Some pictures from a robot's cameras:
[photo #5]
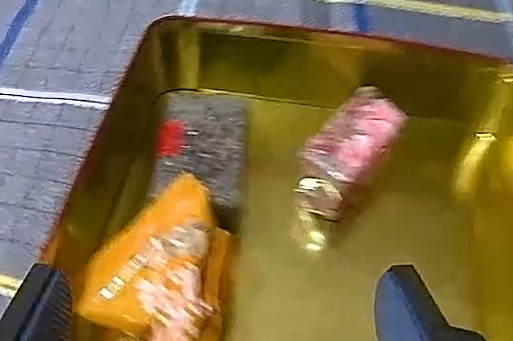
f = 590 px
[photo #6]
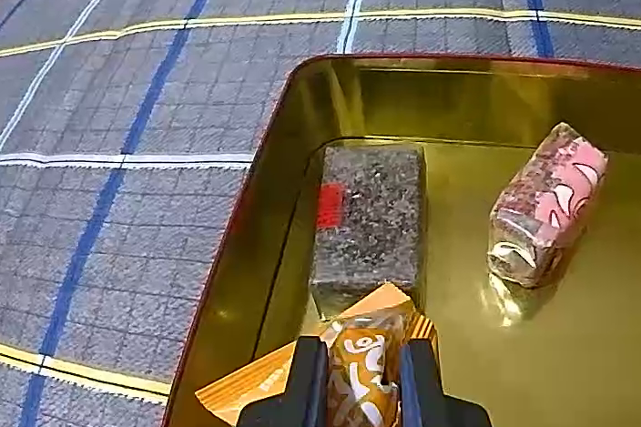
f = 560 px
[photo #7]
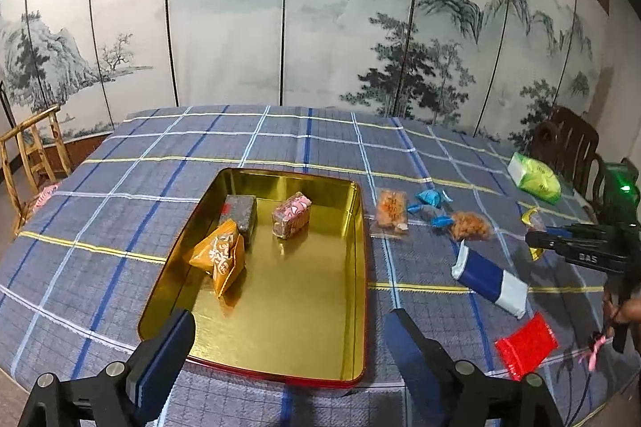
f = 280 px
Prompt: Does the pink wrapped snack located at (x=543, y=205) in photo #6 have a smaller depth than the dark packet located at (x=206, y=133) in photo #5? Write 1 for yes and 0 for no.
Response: 1

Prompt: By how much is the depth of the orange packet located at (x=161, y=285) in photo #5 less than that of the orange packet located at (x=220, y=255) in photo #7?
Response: 6.1cm

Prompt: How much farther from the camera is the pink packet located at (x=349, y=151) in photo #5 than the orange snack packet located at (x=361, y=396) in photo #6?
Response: 11.9cm

